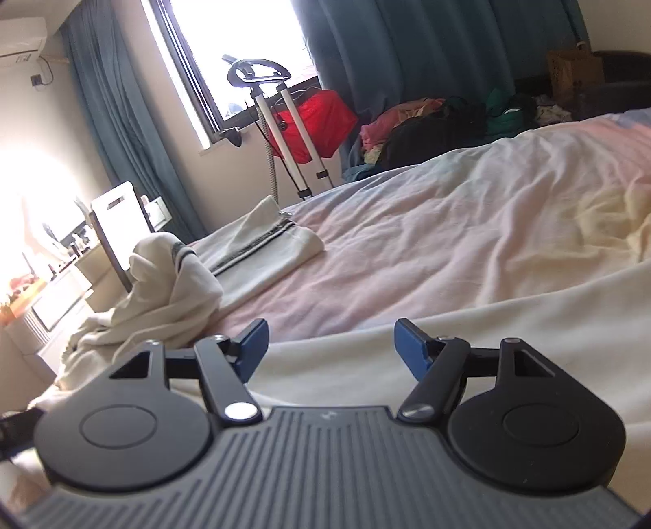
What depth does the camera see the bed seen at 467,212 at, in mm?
Approx. 337 mm
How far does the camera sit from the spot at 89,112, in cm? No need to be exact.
Approx. 137 cm
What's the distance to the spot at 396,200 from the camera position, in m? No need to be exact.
Approx. 0.42 m
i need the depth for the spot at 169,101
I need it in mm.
Approx. 1461 mm
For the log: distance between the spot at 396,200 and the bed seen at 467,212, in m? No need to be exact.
Approx. 0.11 m
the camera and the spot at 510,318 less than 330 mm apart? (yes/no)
Yes
